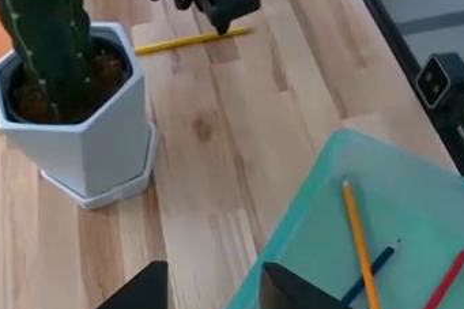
Putting the red pencil seen at <448, 278> into the spot the yellow pencil seen at <346, 185> currently occupies means moving it which way in the image, left or right?
left
Swiping the dark pencil seen at <383, 259> away from the gripper: left or right, from the camera's view?
right
To slide the red pencil seen at <448, 278> horizontally in the image until it touches the yellow pencil seen at <346, 185>, which way does the red pencil seen at <448, 278> move, right or left?
left
